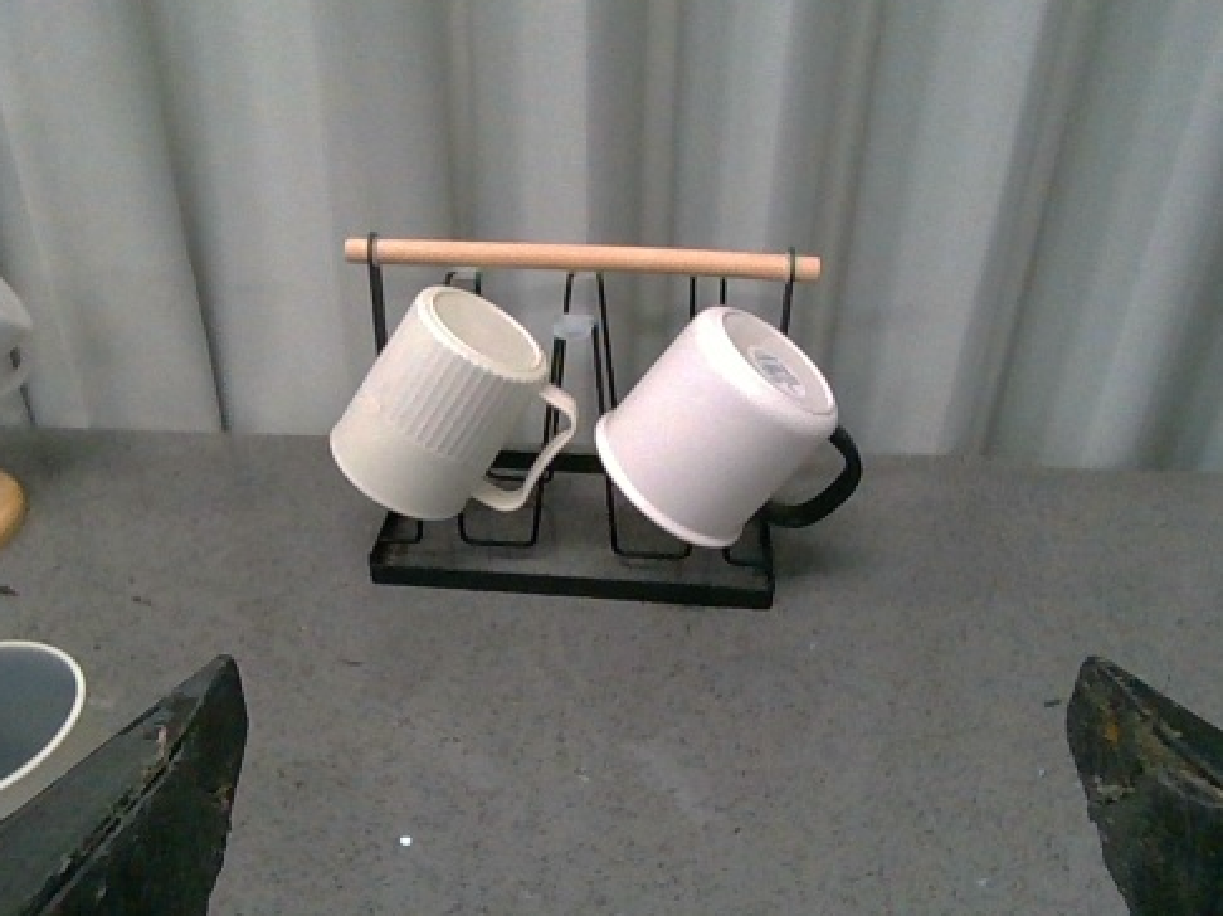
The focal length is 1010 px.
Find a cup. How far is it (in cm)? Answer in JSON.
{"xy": [444, 396], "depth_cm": 48.4}
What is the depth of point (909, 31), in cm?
58.9
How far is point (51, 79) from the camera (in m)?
0.576
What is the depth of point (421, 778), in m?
0.447
